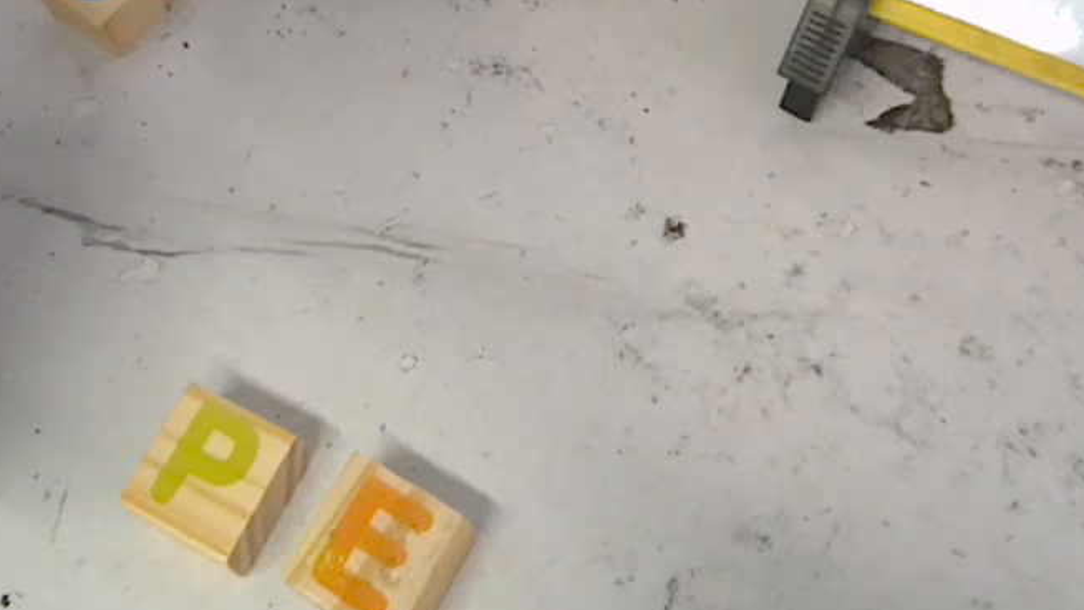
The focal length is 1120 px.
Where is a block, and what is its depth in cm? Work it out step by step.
Position in the image: (214, 481)
Edge pixels: (154, 439), (282, 513)
Size in pixels = sqrt((282 - 154)^2 + (513 - 439)^2) = 148 px
Physical size: about 3.4 cm
Distance = focal length * physical size / size in pixels = 1120 * 3.4 / 148 = 25.7 cm
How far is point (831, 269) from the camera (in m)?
0.27
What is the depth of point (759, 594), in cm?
23.8
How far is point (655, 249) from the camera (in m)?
0.28
